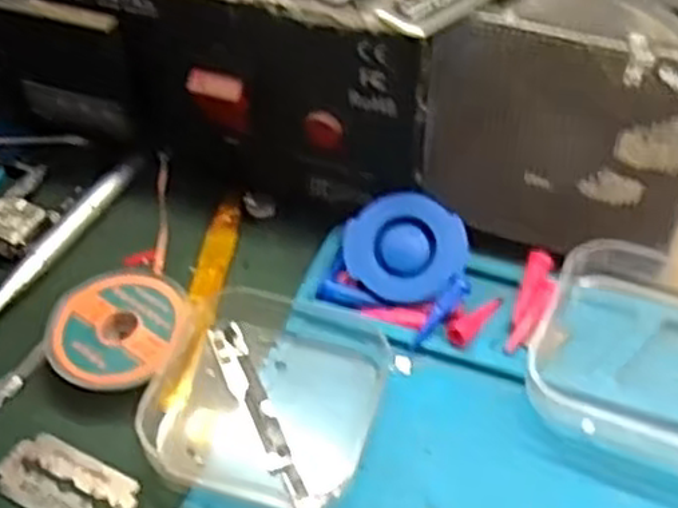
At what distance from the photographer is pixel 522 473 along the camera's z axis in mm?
259

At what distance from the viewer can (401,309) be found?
29.4cm

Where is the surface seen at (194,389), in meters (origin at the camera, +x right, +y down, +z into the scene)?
(-0.044, 0.041, 0.278)

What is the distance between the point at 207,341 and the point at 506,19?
0.130 metres

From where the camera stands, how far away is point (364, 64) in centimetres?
27.0

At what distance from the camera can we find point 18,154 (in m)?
0.350

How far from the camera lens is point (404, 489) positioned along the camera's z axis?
25.7cm

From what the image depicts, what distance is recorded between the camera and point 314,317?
0.296 meters

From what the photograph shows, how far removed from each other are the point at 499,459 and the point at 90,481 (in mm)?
116

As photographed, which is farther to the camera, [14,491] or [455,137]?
[455,137]

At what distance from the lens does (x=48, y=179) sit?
34.5 centimetres

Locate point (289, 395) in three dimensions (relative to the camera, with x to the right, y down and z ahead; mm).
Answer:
(-15, 42, 277)

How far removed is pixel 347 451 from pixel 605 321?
0.089 metres

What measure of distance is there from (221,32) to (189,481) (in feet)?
0.439

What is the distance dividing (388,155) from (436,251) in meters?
0.034

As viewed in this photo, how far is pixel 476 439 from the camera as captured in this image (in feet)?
0.873

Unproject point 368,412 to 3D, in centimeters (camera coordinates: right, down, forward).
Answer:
(0.8, 4.6, 27.3)

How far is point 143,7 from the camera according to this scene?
0.936 feet

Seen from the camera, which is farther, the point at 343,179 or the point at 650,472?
the point at 343,179

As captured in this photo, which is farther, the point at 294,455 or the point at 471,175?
the point at 471,175

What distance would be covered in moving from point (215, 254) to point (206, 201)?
0.023 m
